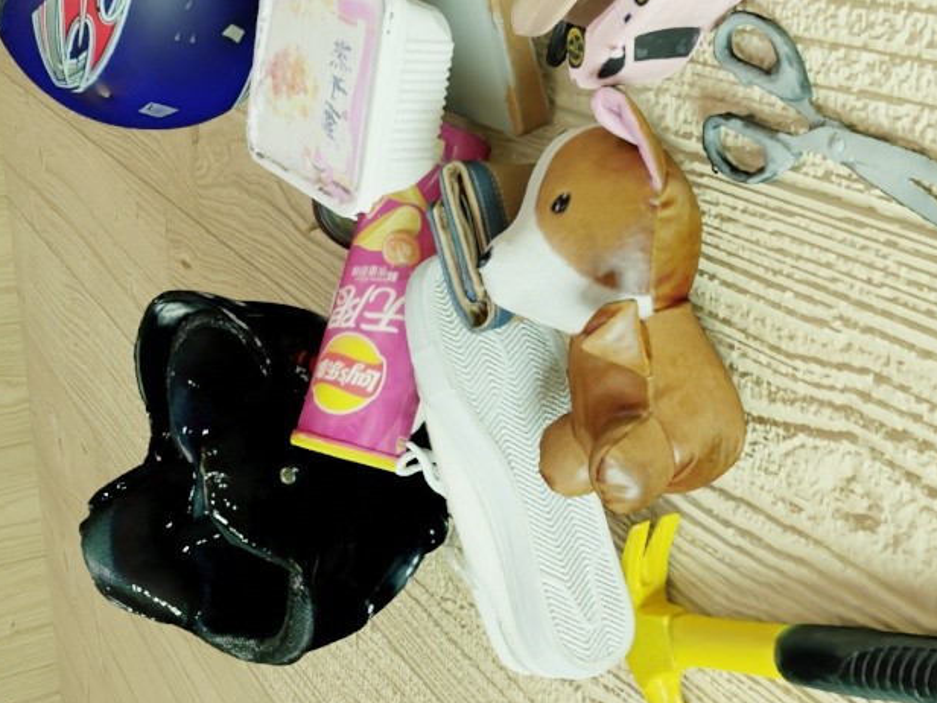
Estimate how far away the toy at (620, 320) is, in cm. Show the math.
Edges: (595, 91), (714, 482)
Physical size ≈ 20.3 cm
Apparent size = sqrt((714 - 595)^2 + (482 - 91)^2) = 409 px
Focal length ≈ 1400 px
Depth = focal length * physical size / apparent size = 1400 * 20.3 / 409 = 69.5 cm
